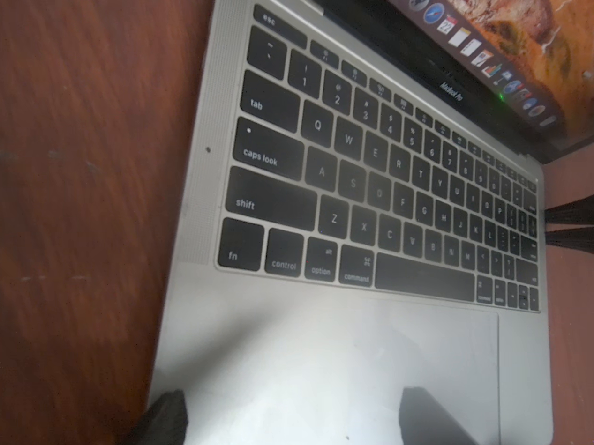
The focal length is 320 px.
Does the hand have to go higher or lower in its camera image to point at the laptop? up
You're trying to reach the laptop. Move left or right? right
